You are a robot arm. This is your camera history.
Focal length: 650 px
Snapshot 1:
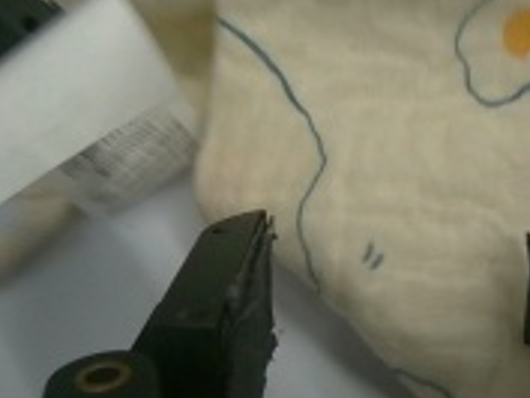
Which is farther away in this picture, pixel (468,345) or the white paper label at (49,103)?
white paper label at (49,103)
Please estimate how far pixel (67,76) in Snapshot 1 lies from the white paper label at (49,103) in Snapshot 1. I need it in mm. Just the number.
6
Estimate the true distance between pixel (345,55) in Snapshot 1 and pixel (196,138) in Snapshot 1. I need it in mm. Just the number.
41
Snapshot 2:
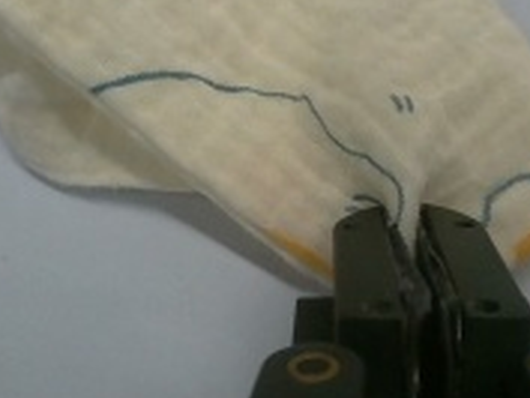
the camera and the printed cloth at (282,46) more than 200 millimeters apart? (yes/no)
no
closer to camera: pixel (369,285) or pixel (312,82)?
pixel (369,285)
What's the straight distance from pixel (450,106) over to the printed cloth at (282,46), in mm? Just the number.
33
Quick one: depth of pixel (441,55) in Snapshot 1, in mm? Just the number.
111
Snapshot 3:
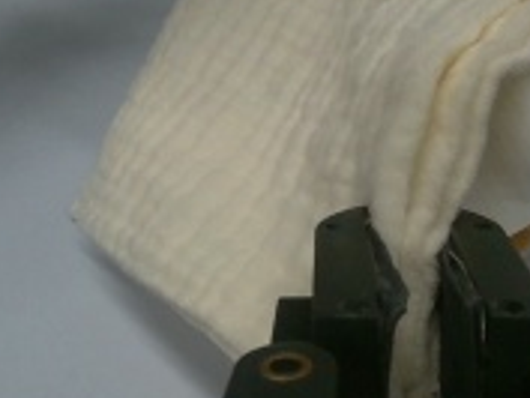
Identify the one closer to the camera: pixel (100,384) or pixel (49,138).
pixel (100,384)
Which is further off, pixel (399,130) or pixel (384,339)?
pixel (399,130)
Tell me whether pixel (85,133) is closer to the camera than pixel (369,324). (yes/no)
no
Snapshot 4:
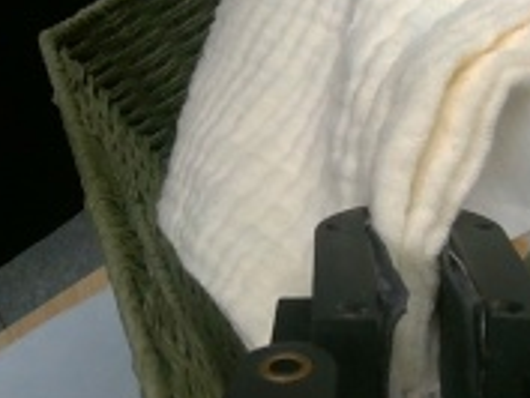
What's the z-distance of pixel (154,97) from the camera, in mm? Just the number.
359
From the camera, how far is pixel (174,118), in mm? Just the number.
372
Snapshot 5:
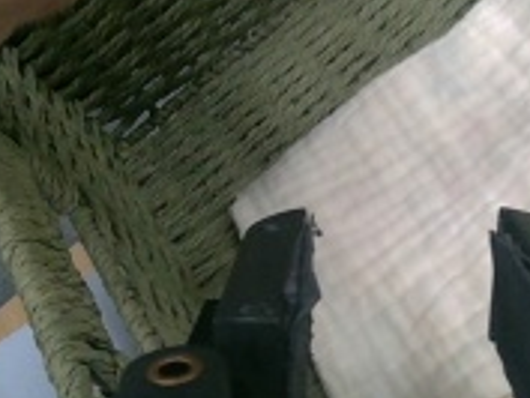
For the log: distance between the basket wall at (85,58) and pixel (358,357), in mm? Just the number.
167
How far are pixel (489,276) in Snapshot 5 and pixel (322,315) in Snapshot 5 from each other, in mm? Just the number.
56
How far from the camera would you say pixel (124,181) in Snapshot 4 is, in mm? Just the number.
269
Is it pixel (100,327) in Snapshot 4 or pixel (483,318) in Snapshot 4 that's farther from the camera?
pixel (100,327) in Snapshot 4
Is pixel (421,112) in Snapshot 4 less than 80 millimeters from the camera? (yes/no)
no
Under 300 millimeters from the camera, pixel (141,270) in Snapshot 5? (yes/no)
yes
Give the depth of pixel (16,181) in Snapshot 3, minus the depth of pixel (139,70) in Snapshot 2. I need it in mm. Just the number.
128
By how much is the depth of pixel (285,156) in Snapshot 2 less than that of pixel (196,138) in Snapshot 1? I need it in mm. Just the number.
32
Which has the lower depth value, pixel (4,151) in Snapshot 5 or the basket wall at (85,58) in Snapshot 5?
pixel (4,151) in Snapshot 5
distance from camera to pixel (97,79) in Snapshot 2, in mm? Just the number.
111
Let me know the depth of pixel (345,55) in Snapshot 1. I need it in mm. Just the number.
112
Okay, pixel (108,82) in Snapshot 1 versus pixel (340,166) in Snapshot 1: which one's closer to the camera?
pixel (340,166) in Snapshot 1
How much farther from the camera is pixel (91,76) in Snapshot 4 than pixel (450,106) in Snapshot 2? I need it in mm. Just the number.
229
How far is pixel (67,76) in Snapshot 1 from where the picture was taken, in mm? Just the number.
120
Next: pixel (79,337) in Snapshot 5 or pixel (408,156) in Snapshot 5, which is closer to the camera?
pixel (79,337) in Snapshot 5
